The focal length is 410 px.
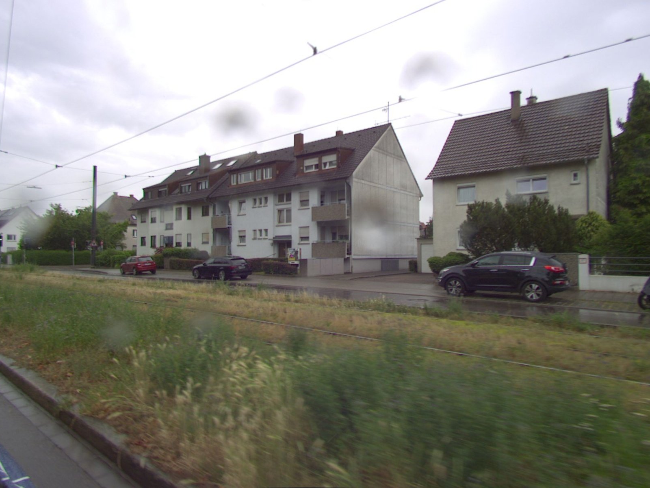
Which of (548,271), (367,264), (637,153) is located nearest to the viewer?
(548,271)

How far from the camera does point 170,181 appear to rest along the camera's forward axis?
52.4 metres

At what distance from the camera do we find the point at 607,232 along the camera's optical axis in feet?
55.8

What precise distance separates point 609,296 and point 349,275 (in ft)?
54.1

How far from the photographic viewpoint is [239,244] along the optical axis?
124 ft

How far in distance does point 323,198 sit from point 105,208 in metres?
59.4

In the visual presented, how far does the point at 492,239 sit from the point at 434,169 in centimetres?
1015

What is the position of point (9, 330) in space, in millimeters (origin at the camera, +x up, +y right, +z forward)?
(-1456, -5456, 6796)

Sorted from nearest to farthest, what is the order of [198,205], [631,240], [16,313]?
[16,313], [631,240], [198,205]

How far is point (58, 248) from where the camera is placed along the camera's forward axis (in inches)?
2266

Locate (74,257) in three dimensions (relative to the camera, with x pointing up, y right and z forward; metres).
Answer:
(-1.81, -35.19, 55.42)

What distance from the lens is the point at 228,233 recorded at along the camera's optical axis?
40.5 meters

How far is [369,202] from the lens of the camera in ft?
103

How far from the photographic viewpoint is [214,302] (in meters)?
13.4

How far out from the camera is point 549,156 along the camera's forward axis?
22.2m

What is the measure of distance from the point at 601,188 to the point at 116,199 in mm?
77001

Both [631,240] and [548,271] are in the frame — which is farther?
[631,240]

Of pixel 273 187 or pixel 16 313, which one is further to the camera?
pixel 273 187

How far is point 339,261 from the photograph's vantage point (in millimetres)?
29633

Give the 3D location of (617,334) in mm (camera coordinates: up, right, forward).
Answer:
(-1723, 5699, 8169)

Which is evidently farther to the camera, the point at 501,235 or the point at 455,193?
the point at 455,193

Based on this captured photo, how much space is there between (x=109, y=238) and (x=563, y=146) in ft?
203

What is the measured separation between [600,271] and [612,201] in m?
9.25
